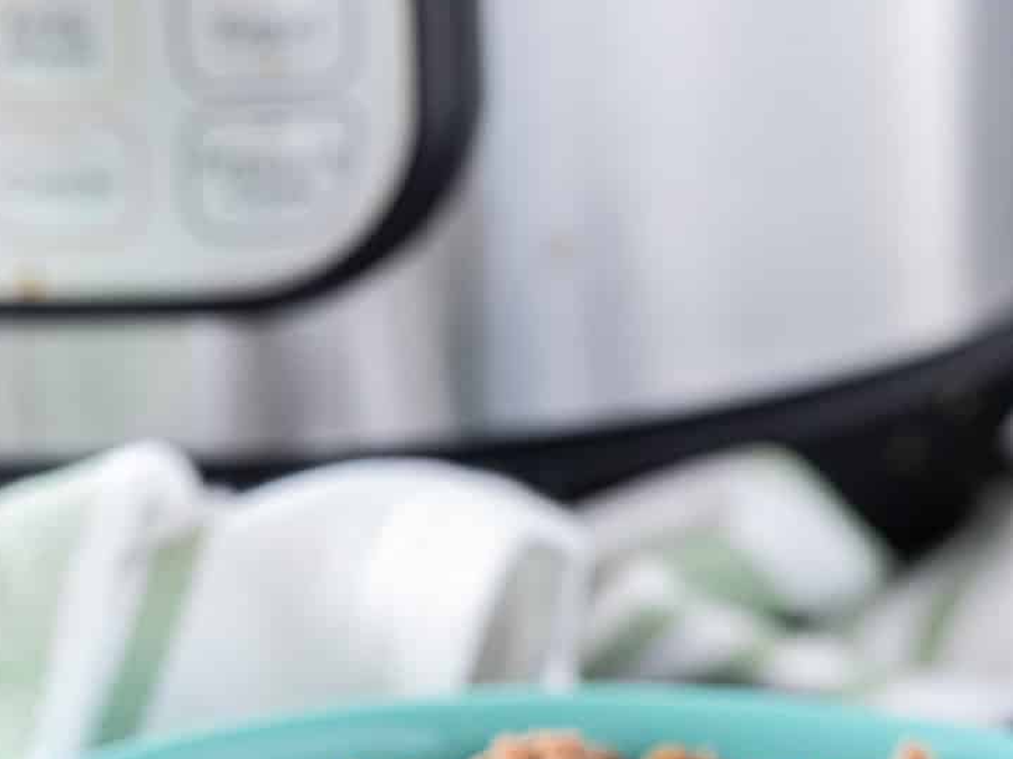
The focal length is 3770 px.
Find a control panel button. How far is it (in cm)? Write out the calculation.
Location: (269, 168)
Opposite edges: (188, 189), (352, 146)
Apparent size = √((352 − 188)² + (189 − 146)²) = 170 px
Real size ≈ 2.6 cm
Distance = focal length × real size ÷ apparent size = 3770 × 2.6 ÷ 170 = 57.7 cm
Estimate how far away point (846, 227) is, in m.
0.612
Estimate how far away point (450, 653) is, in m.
0.580
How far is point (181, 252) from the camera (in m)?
0.594
